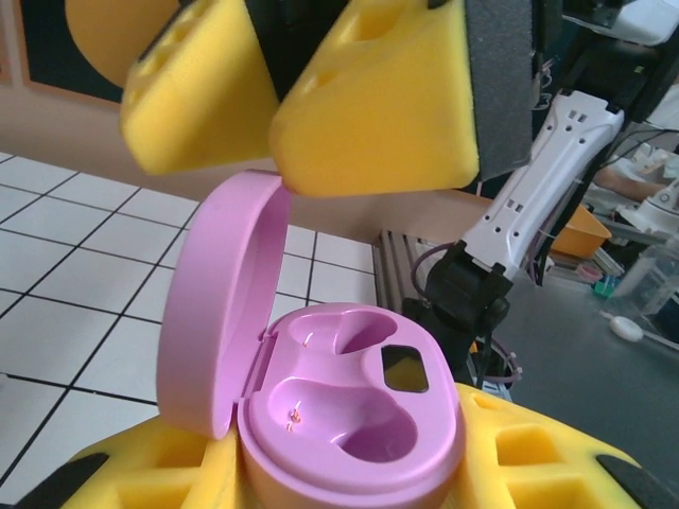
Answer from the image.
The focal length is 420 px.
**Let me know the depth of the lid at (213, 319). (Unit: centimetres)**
5.5 cm.

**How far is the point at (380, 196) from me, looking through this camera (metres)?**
0.765 m.

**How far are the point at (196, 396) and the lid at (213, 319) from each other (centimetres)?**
1.1 cm.

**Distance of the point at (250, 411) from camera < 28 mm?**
No.

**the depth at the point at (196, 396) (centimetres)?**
5.6 cm.

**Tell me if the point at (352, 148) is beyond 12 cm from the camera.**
No.

